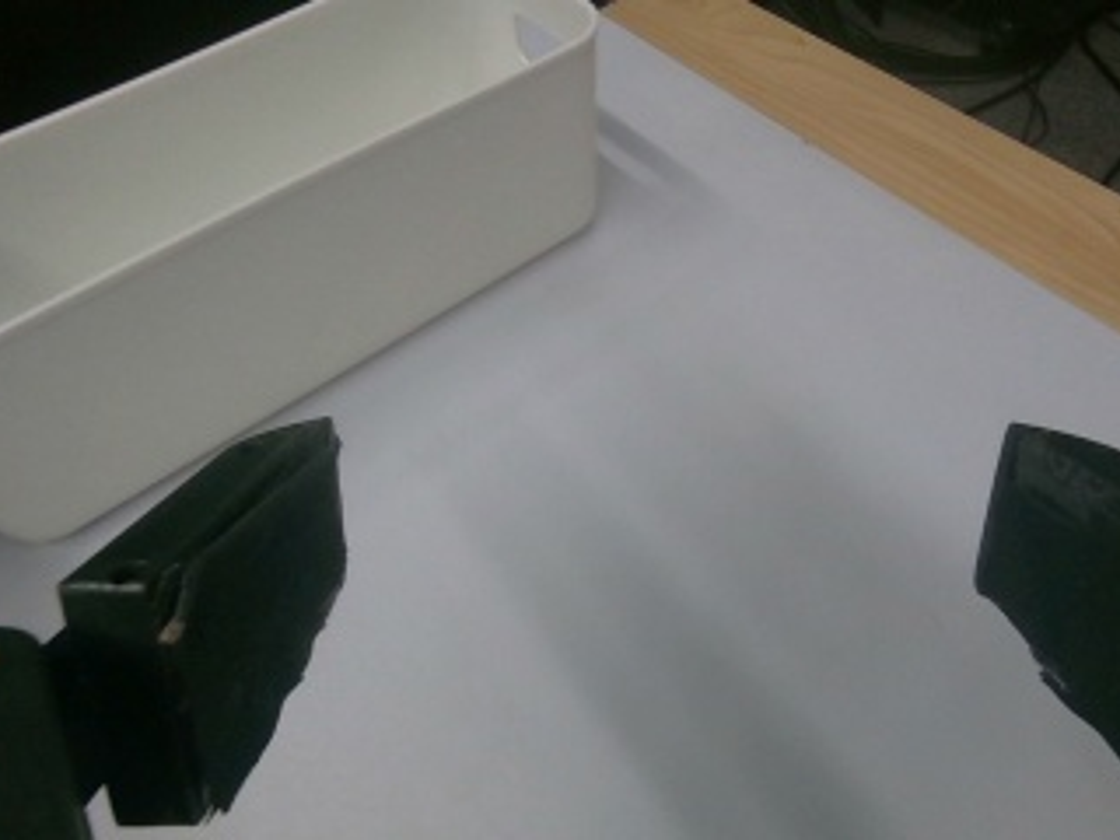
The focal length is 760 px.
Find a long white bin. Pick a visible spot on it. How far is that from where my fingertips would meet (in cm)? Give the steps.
Where the fingertips would meet: at (643, 463), depth ≈ 11.2 cm
Long white bin: at (124, 274), depth ≈ 21.9 cm
Forward = object depth - fingertip depth = 21.9 - 11.2 = 10.7 cm
Right of the fingertips ≈ -14.2 cm
Down from the fingertips ≈ -4.8 cm
Distance = sqrt(forward^2 + right^2 + down^2) = sqrt(10.7^2 + (-14.2)^2 + (-4.8)^2) = 18.4 cm
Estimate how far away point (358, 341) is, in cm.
29.7
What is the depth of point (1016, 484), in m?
0.080
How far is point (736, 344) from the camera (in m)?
0.306
